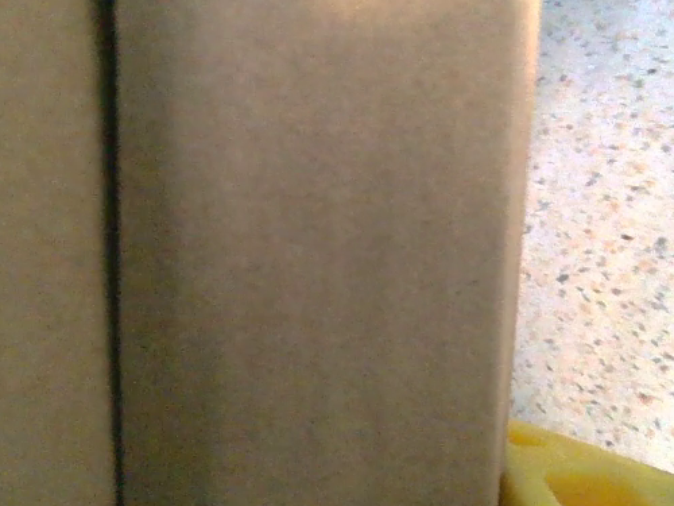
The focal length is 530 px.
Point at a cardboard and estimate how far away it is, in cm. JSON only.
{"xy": [326, 78], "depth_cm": 5.1}
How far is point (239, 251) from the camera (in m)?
0.052
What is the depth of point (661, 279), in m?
0.181
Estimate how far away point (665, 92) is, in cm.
18.2
